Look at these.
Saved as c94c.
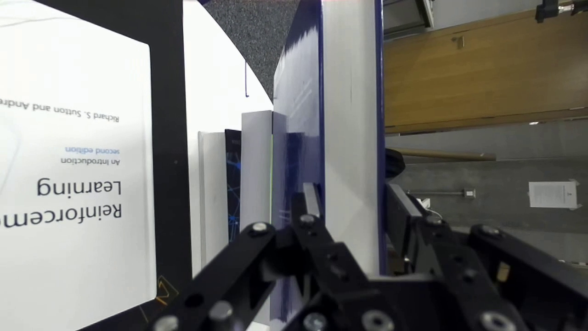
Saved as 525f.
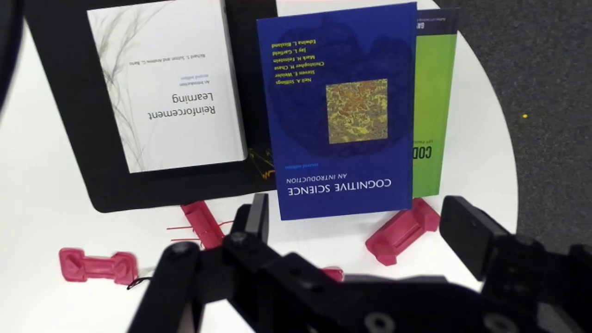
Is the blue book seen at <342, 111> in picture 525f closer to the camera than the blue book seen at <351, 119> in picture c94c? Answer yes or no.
No.
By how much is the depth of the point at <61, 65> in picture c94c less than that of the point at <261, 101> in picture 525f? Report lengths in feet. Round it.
1 ft.
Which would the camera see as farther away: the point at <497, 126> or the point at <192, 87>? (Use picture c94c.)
The point at <497, 126>.
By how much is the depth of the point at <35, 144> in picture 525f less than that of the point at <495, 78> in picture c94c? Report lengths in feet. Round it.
9 ft.
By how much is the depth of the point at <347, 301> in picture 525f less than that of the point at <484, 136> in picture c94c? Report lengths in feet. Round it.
10 ft.
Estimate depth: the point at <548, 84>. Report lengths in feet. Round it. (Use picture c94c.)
Around 10 ft.
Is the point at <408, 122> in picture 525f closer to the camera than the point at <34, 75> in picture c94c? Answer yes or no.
No.
